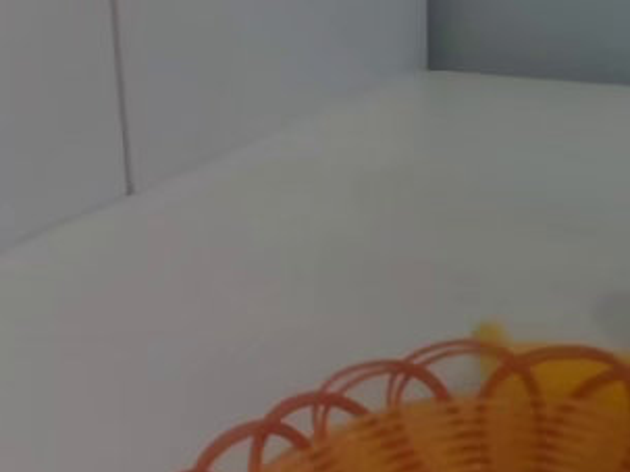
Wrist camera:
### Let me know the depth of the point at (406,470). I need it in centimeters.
About 35.2 cm from the camera.

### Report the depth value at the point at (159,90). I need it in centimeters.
It's roughly 72.4 cm from the lens.

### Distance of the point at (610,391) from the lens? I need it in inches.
14.8 in from the camera.

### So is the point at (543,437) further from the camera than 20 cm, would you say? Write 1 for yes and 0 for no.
1

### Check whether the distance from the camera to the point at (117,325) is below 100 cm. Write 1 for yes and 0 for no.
1

